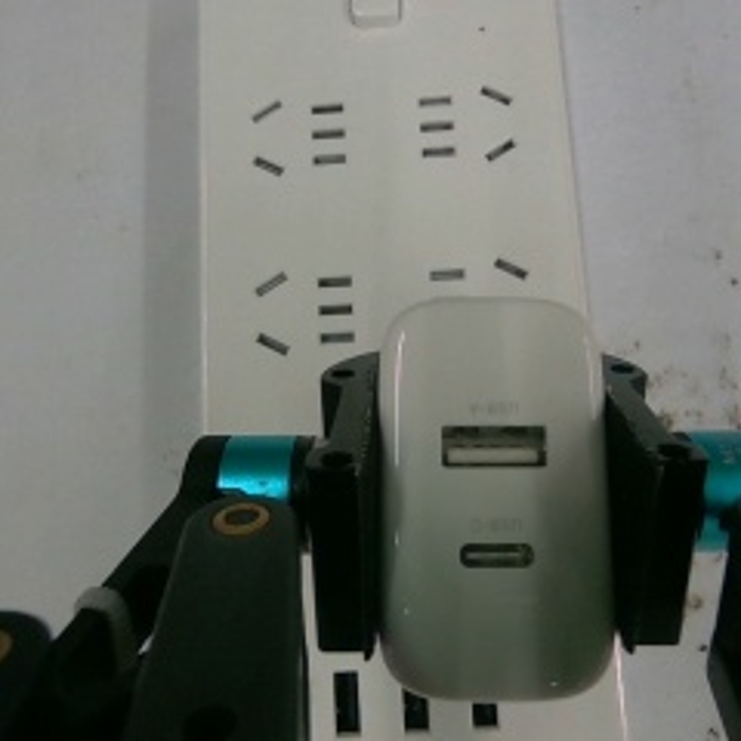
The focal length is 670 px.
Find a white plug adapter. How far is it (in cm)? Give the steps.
Pixel: (495, 551)
Endpoints: (494, 300), (499, 698)
Size in pixels = √((499 − 494)² + (698 − 300)²) = 398 px
Actual size ≈ 5.1 cm
Depth = focal length × actual size / size in pixels = 670 × 5.1 / 398 = 8.6 cm
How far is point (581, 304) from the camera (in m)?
0.149
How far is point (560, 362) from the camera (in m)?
0.088
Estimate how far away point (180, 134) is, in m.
0.188
